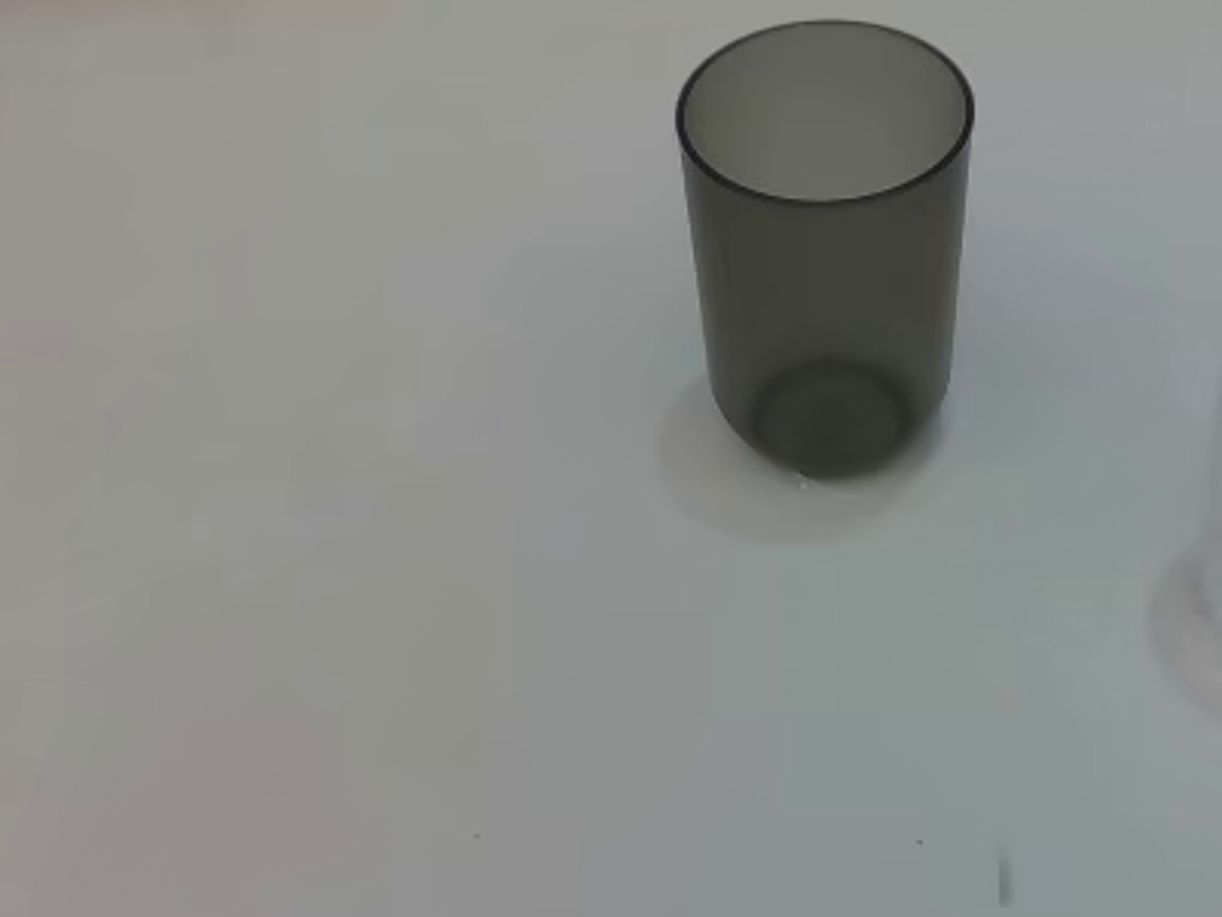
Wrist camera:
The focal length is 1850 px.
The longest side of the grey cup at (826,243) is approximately 110 millimetres.
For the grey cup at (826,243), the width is 63 millimetres.
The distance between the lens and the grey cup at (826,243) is 416 millimetres.
